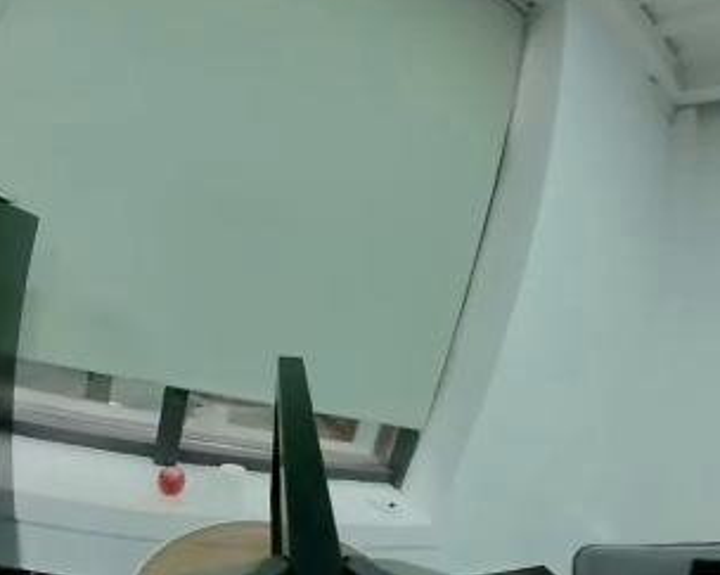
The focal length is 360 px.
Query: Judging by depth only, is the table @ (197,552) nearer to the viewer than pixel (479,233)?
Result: Yes.
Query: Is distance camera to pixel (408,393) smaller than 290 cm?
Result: Yes.
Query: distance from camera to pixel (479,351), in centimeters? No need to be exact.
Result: I'd say 119 cm.
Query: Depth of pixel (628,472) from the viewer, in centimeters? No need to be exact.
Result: Somewhere near 138 cm.
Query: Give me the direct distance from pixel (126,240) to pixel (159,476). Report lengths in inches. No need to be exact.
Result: Best guess: 26 in.
